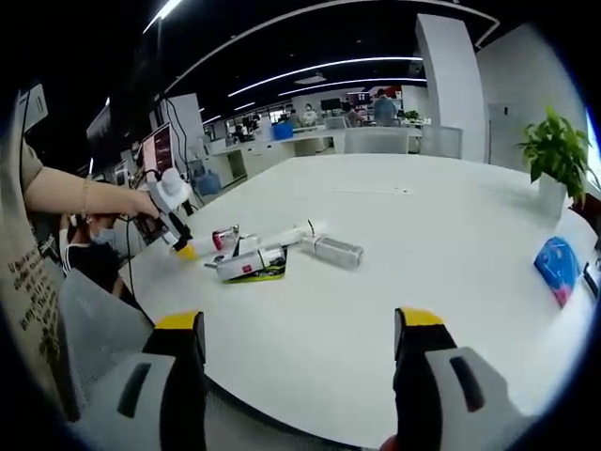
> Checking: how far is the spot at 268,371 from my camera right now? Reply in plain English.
The spot at 268,371 appears at a camera distance of 18.0 cm.
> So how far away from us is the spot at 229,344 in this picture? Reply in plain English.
The camera sees the spot at 229,344 at a depth of 21.7 cm.
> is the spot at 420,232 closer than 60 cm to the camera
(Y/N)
Y.
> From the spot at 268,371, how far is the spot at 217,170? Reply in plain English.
Measured point to point, the spot at 268,371 and the spot at 217,170 are 383.0 cm apart.
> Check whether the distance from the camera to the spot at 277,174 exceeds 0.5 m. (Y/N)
Y.
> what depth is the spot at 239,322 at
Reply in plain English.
Measured from the camera, the spot at 239,322 is 24.9 cm away.
